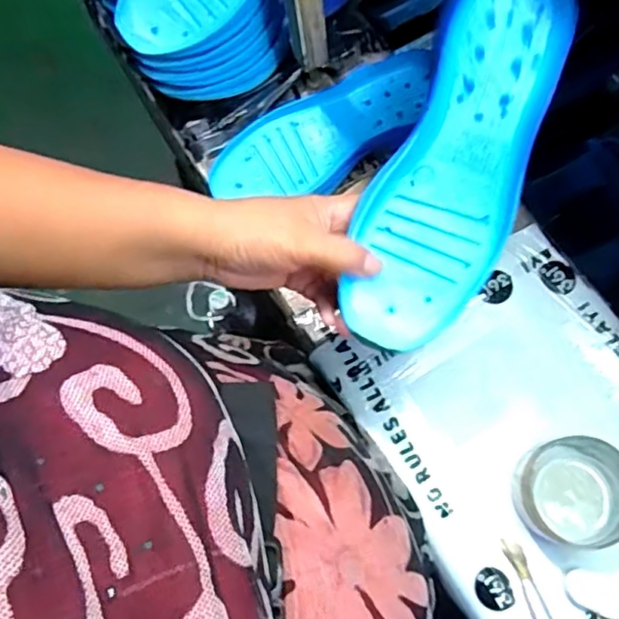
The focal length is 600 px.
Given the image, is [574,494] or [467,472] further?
[467,472]

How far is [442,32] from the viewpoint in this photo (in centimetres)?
35.1

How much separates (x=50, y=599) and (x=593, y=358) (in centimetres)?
46.3

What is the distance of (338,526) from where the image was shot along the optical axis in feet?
1.062

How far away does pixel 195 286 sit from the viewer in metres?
0.957

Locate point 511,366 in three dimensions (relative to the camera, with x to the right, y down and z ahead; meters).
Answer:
(0.179, 0.050, 0.516)

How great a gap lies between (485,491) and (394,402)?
104 mm

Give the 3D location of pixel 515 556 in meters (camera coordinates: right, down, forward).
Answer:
(0.109, 0.131, 0.307)

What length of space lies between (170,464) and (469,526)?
33.1cm

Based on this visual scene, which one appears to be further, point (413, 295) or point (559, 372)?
point (559, 372)

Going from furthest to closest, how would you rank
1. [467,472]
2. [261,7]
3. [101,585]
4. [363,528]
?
[261,7], [467,472], [363,528], [101,585]

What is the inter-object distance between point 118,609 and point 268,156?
0.471 m

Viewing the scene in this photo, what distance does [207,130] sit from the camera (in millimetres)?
610

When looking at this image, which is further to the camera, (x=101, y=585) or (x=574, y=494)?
(x=574, y=494)

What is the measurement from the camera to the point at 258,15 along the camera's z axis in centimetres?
56.6

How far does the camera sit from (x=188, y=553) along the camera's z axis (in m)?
0.216

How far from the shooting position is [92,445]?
0.211 meters

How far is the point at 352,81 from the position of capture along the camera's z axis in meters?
0.580

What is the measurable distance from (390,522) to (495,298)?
0.253m

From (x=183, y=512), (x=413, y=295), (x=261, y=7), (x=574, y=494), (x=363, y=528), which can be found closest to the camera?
(x=183, y=512)

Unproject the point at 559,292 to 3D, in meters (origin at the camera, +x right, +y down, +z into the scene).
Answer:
(0.227, -0.016, 0.526)

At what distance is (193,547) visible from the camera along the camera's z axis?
21.7 cm
